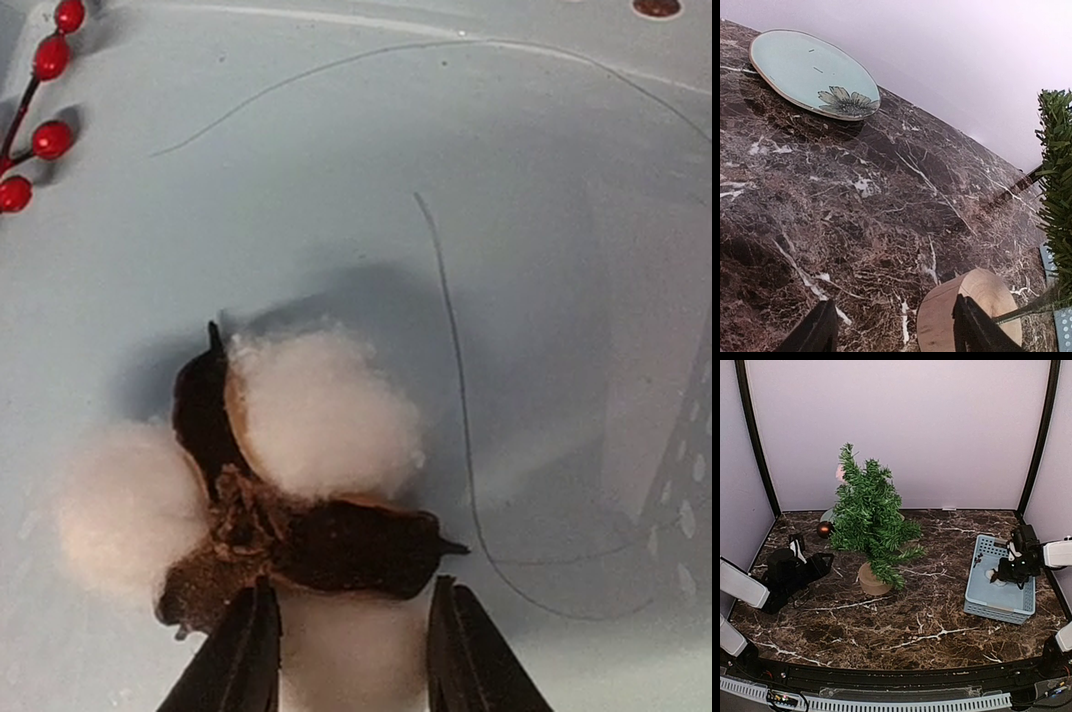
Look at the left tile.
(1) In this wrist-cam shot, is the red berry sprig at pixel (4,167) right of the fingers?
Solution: no
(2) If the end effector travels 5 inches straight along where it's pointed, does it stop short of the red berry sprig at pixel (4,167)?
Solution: no
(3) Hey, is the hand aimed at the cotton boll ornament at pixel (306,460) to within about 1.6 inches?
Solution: yes
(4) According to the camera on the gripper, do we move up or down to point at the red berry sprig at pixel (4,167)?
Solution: up
